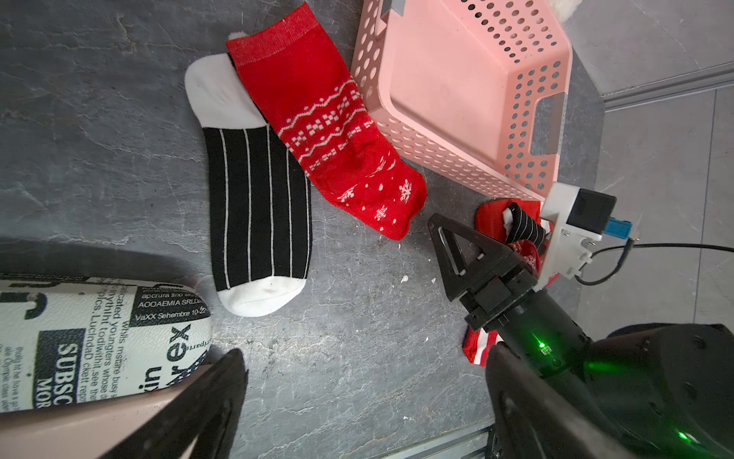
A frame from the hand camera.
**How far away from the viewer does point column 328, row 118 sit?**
About 21.2cm.

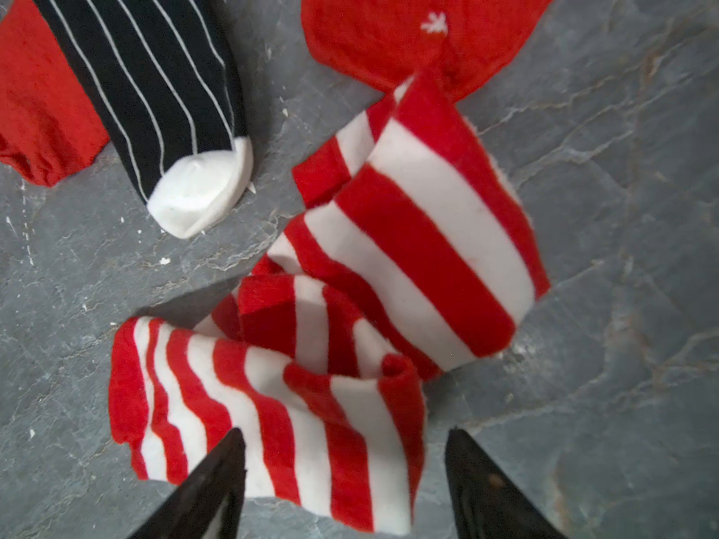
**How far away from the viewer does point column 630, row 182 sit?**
About 10.5cm.

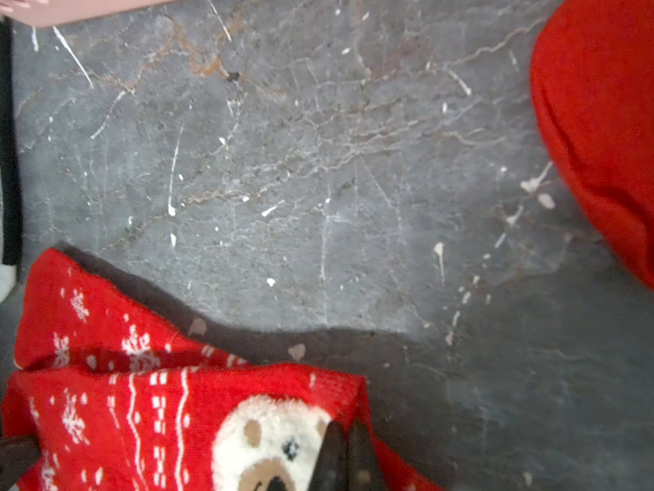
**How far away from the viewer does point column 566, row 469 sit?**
About 8.5cm.

